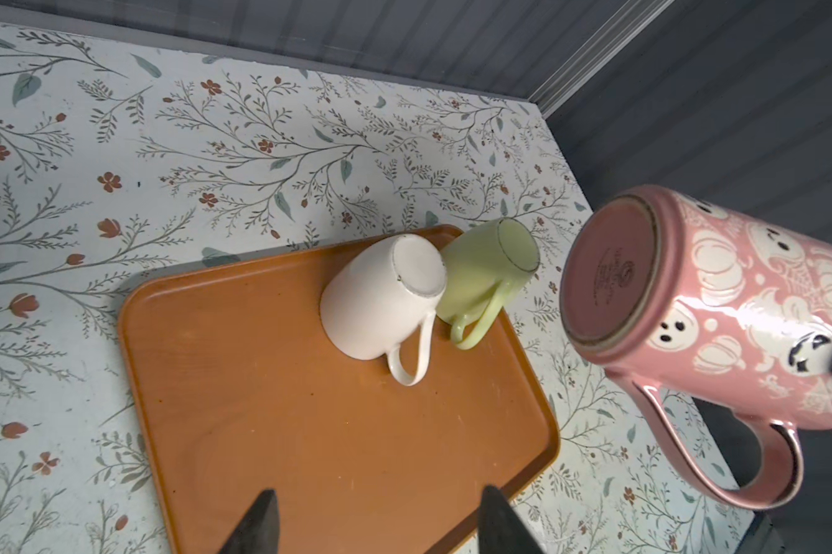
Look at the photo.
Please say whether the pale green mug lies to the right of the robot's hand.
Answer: yes
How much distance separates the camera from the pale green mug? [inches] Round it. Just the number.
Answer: 15
